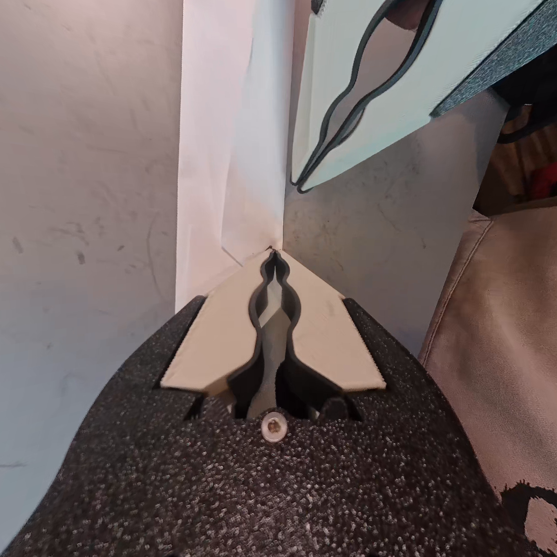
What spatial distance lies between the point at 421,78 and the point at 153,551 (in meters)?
0.15

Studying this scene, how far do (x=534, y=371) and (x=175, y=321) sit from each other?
264 millimetres

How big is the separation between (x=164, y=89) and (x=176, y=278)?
0.10 m

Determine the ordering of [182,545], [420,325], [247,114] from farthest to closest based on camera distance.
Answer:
[420,325] → [247,114] → [182,545]

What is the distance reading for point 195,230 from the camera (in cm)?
13.3

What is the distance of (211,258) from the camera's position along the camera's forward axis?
0.450ft

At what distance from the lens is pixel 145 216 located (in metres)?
0.12

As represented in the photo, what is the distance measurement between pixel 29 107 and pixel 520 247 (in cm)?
37.5

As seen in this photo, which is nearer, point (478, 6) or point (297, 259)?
point (478, 6)

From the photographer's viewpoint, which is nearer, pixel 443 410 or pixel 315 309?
pixel 443 410

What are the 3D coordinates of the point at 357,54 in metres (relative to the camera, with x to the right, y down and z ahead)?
(0.030, -0.085, 0.089)

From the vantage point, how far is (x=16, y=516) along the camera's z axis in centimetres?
10.2

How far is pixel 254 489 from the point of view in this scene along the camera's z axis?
0.04 meters

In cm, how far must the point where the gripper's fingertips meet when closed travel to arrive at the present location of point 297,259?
1.7

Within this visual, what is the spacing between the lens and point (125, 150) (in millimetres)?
117

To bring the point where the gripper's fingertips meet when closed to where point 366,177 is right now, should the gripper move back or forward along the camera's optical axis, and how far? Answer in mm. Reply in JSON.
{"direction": "forward", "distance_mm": 37}

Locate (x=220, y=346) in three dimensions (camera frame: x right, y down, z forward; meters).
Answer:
(-0.019, 0.022, 0.076)

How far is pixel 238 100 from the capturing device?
14.2cm

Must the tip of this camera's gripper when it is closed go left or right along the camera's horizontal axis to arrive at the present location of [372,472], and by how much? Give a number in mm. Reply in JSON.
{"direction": "right", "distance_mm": 18}

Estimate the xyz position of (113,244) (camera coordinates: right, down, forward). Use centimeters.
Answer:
(-8.2, -1.7, 11.6)

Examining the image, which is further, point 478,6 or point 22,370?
point 22,370

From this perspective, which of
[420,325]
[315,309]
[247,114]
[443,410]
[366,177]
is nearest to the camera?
[443,410]

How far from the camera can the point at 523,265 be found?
0.725ft

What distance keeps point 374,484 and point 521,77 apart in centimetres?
43.7

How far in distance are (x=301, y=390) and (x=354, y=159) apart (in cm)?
10.6

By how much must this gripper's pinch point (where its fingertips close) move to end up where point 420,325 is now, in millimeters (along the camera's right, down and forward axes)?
(136, 59, 72)

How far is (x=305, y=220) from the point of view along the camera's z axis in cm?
16.5
